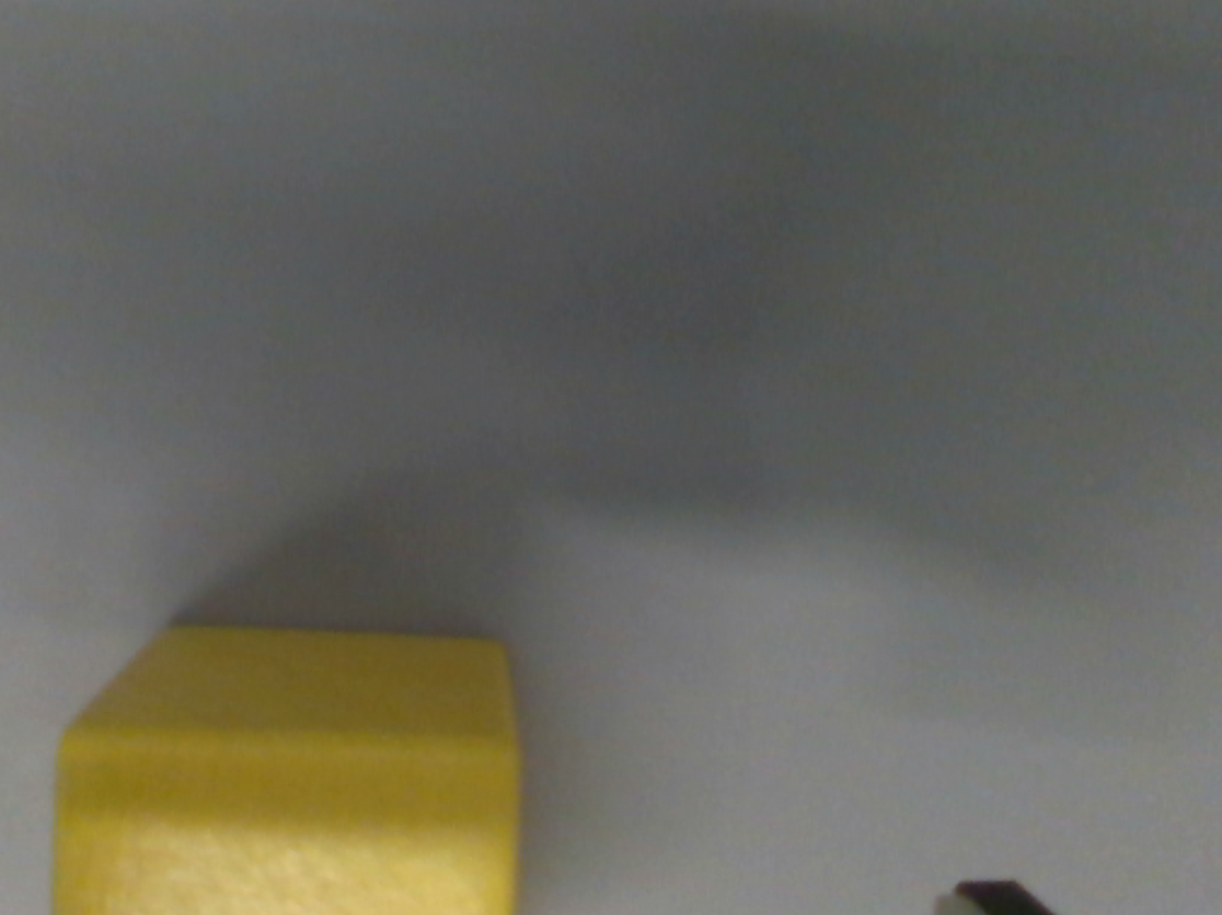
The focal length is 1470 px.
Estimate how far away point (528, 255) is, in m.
0.18
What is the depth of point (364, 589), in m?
0.18
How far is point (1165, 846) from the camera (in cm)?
18.4
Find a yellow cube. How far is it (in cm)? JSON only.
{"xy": [286, 797], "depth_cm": 13.8}
